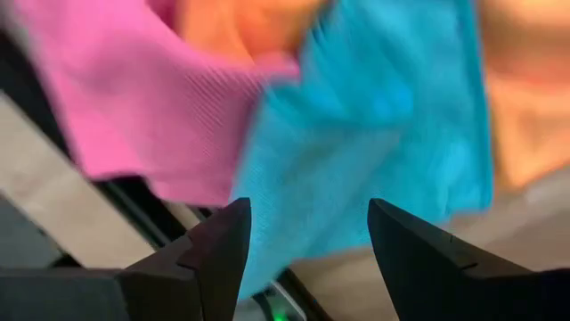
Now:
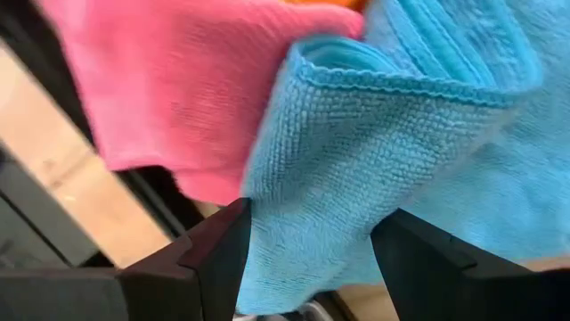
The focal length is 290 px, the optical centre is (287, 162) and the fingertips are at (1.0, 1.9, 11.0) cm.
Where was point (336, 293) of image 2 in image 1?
[289, 270]
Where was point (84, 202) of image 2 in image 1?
[51, 210]
